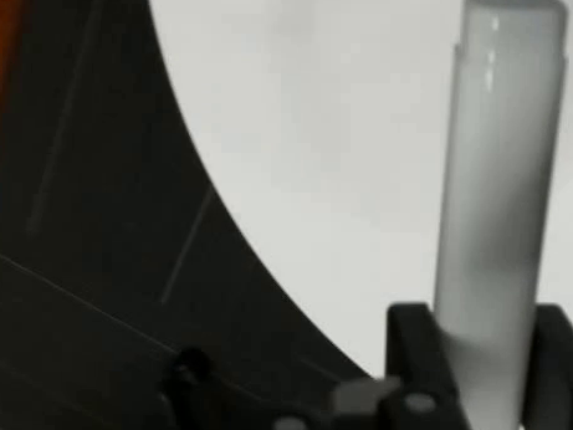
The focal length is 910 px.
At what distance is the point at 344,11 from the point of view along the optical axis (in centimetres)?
41.2

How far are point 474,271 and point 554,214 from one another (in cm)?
29.7

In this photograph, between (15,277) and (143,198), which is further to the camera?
(15,277)

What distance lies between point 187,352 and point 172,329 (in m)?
0.047

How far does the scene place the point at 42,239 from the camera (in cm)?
147.7

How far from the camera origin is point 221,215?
4.420ft

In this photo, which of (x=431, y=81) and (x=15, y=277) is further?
(x=15, y=277)

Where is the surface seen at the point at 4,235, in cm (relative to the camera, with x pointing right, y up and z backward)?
(-46.0, -3.5, -150.0)

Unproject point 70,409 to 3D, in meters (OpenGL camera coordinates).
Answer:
(-0.395, -0.357, -1.660)

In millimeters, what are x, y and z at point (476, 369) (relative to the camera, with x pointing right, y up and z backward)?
(33, -27, -154)

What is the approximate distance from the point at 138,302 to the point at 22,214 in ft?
0.753

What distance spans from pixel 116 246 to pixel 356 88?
3.474 feet

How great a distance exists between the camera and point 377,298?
0.485 m

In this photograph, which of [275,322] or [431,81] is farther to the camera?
[275,322]

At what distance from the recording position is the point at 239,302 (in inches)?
55.68

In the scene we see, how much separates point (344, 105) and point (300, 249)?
3.48 inches

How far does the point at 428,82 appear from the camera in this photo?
41.7 cm

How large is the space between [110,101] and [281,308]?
0.400 metres

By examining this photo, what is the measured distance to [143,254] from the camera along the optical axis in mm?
1428

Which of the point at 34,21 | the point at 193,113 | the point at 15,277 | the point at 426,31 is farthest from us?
the point at 15,277

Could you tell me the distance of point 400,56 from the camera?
16.34 inches

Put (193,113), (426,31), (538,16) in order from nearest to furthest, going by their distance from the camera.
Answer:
(538,16), (426,31), (193,113)

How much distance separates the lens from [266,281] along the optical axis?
1.380 meters
